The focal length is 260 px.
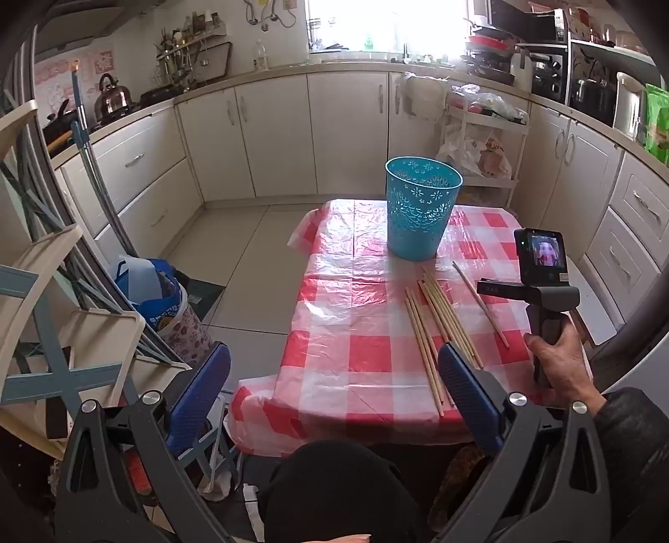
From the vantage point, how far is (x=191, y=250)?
1.230 meters

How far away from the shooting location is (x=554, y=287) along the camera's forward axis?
0.778 feet

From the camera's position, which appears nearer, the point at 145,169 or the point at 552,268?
the point at 552,268

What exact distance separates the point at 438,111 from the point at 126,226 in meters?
1.430

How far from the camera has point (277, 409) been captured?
27.9 centimetres

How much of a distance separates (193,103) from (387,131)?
103.5 centimetres

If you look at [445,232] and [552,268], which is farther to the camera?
[445,232]

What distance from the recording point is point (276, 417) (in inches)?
11.15

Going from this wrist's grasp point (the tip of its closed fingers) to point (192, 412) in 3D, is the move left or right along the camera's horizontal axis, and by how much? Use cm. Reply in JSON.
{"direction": "left", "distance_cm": 5.1}

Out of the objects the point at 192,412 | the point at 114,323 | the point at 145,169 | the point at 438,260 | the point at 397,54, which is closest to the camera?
the point at 192,412

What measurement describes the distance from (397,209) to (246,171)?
3.858 ft

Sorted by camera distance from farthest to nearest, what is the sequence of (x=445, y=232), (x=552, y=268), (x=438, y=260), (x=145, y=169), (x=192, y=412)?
(x=145, y=169) → (x=445, y=232) → (x=438, y=260) → (x=552, y=268) → (x=192, y=412)

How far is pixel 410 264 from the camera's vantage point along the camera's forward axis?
45.3 cm

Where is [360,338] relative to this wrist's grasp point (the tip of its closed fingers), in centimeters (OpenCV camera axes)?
(3.8, 5.7, 21.5)

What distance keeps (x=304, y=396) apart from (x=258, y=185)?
132.6 cm

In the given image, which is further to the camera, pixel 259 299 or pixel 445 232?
pixel 259 299

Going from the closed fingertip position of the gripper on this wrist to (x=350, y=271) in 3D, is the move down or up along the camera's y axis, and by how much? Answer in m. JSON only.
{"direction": "up", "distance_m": 0.035}

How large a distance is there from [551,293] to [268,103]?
1302 millimetres

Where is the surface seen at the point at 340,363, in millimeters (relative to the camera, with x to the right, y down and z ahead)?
(10, 118, 317)

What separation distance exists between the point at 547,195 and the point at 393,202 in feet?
3.354

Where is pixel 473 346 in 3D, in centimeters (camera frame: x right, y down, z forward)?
(20.2, 10.7, 31.8)

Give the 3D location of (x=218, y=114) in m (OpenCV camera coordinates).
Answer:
(-0.596, -0.820, 1.067)

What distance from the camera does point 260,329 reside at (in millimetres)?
875

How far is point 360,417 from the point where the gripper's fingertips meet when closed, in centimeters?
19.0

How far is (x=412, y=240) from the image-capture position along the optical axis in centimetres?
42.5

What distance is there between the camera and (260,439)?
31.1 centimetres

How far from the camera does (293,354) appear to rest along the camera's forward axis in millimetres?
326
